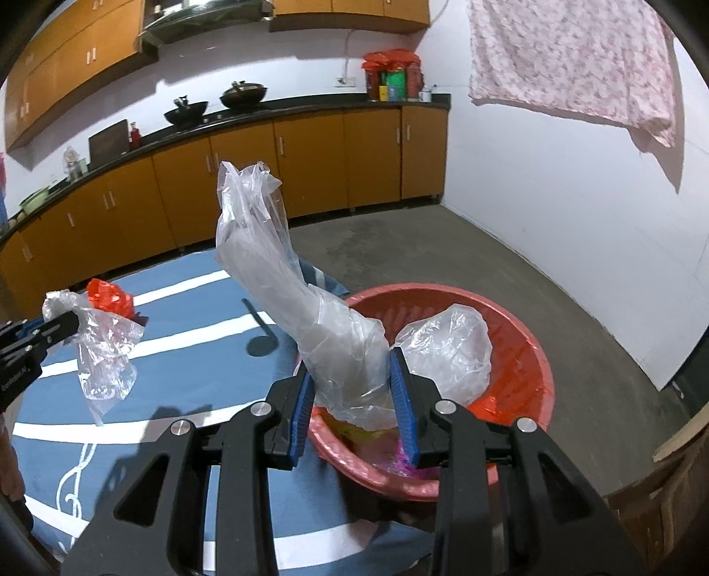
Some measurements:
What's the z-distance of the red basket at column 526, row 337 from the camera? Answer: Maybe 29.0 centimeters.
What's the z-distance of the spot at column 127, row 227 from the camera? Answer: Maybe 126.9 centimeters.
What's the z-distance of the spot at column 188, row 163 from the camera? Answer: Maybe 124.2 centimeters.
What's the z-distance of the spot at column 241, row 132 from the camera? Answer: Maybe 126.3 centimeters.
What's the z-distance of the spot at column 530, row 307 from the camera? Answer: Maybe 102.2 centimeters.
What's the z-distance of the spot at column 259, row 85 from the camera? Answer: Maybe 129.5 centimeters.
